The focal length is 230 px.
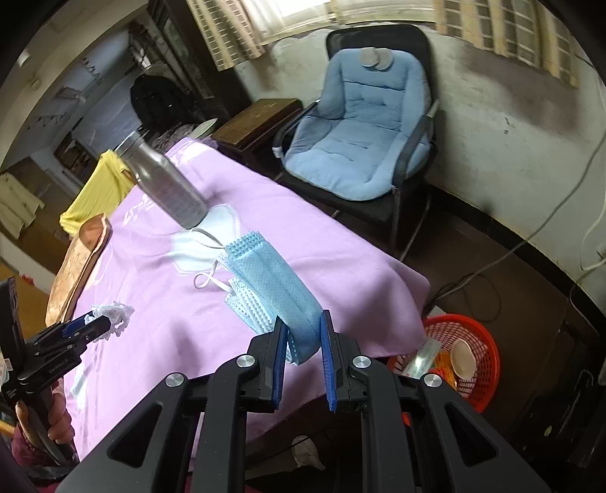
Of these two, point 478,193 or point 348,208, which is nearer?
point 348,208

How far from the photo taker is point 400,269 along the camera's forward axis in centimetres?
24.0

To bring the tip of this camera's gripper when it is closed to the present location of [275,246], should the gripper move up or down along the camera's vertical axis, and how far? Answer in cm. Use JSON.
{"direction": "up", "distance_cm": 5.2}

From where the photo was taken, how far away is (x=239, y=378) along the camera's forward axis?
66 mm

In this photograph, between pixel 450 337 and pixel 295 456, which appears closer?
pixel 450 337

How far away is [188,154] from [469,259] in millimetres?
1188

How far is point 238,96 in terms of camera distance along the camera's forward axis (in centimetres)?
147.0

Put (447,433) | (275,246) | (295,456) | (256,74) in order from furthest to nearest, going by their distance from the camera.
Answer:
1. (256,74)
2. (295,456)
3. (275,246)
4. (447,433)

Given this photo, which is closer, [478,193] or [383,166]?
[383,166]

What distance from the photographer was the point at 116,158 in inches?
37.39

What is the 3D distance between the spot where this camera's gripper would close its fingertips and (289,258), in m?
0.14

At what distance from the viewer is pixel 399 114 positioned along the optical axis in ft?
2.18

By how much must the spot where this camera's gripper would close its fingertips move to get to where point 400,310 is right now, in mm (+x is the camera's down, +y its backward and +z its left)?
(17, -98, -101)

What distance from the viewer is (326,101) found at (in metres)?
0.78

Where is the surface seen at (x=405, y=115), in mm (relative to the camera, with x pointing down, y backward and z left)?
(-482, -616, -341)

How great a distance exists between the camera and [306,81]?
3.313 feet

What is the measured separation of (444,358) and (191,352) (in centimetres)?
43.7

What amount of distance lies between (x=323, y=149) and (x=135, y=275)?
0.76 metres

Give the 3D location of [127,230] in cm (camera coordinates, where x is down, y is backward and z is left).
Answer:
(-8.6, -54.1, 52.2)

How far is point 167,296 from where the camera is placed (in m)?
0.32

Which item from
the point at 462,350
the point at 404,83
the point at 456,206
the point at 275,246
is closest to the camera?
the point at 275,246

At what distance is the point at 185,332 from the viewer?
27.4 cm

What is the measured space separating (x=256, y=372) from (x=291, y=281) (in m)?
0.05

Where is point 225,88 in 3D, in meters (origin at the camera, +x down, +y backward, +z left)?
(-1.322, -1.368, 0.605)

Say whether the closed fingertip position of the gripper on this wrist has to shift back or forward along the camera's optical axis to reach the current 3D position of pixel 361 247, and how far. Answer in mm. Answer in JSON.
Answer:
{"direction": "forward", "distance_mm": 105}

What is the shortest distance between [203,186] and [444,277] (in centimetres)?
97.0
